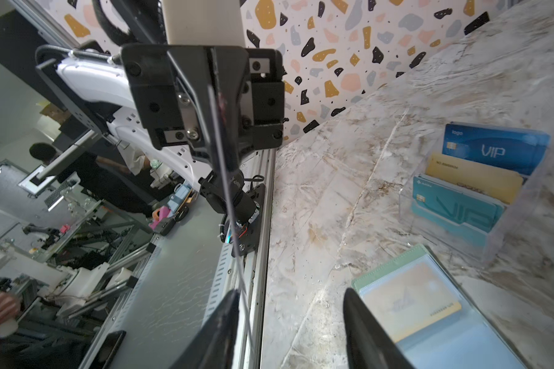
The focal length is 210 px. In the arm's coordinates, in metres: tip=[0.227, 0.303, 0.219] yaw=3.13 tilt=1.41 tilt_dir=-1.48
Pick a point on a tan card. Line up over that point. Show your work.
Tan card: at (411, 299)
Going straight down, the gripper lands: below the image
Gap right in the image ≈ 0.047 m
Gap up in the image ≈ 0.063 m
Image right, in the arm's axes = (cos(yaw), sin(yaw)) = (cos(3.13), sin(3.13)) = (-1.000, 0.012)
Image up, in the arm's axes = (-sin(yaw), cos(yaw)) = (-0.012, -1.000)
Move = gap right · image right + gap up · image up = 0.047 · (-1.000, 0.012) + 0.063 · (-0.012, -1.000) = (-0.048, -0.062) m
Target = tip + move = (0.227, 0.303) + (-0.048, -0.062) = (0.179, 0.241) m
Length of the move = √((-0.048)² + (-0.062)²) = 0.078 m
Lined up to begin with (within 0.02 m)? 0.078 ≥ 0.02, so no
